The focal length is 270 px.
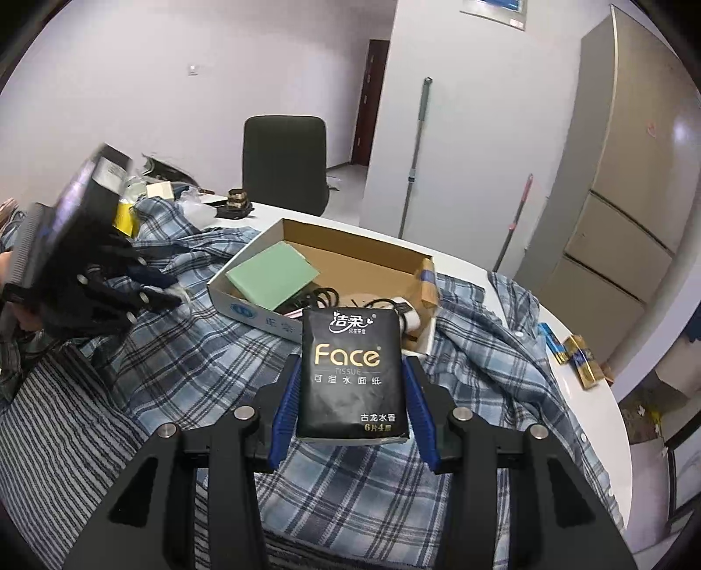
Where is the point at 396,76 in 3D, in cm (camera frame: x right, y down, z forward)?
(23.8, -108.6, 101.8)

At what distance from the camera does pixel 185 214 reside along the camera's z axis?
394mm

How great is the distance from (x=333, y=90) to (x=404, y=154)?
241.8 centimetres

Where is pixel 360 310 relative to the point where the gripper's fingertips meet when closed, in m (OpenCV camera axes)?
(0.004, -0.028, 0.003)

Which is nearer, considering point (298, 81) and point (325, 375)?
point (325, 375)

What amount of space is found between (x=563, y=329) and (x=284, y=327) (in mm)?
454

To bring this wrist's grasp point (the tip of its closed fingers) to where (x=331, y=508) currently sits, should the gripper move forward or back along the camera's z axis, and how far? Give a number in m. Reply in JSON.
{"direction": "forward", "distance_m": 0.025}

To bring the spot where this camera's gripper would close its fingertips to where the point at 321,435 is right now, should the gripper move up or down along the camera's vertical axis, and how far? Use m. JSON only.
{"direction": "down", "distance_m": 0.022}

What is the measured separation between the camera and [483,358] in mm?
260

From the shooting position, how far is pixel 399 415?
105 mm

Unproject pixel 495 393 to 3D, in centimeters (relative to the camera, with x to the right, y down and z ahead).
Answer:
(15.7, 10.9, 24.4)

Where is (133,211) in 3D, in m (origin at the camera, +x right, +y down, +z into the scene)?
(-0.365, -0.137, 0.332)

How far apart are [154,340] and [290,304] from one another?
16.9 cm

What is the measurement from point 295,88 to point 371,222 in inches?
75.12

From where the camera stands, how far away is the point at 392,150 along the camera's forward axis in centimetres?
125.6

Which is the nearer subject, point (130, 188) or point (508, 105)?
point (130, 188)

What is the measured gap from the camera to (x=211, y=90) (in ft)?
4.453

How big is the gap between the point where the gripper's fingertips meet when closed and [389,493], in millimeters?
131

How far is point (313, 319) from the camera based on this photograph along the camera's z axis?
12.8cm

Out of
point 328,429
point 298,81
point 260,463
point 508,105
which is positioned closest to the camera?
point 260,463

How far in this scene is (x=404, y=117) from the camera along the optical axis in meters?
1.132

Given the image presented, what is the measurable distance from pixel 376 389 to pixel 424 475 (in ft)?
0.441

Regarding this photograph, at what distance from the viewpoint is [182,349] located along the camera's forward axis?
0.793 feet

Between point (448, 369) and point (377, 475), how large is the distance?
13.2cm

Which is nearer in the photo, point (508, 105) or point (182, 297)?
point (182, 297)

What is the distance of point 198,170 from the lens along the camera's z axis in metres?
1.654

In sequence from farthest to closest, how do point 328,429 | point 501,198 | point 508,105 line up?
point 501,198
point 508,105
point 328,429
